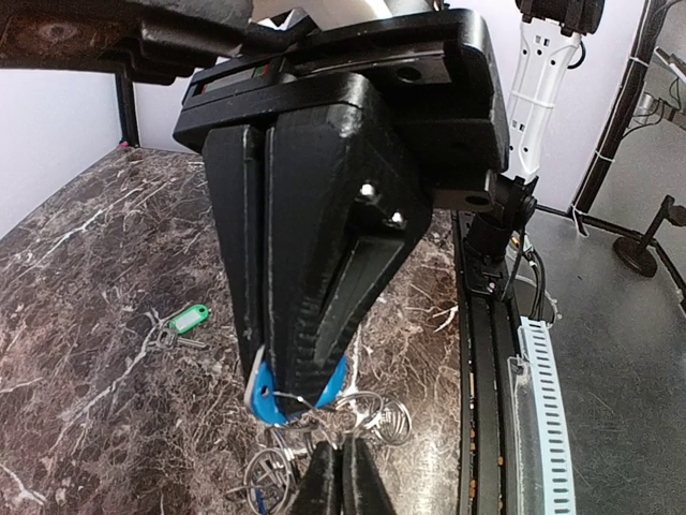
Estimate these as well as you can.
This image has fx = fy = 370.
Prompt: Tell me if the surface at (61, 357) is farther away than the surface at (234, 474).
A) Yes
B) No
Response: A

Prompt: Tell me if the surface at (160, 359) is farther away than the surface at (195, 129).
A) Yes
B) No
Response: A

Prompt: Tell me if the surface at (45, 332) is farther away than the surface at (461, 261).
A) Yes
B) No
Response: B

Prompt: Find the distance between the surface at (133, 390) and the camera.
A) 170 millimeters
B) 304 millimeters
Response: B

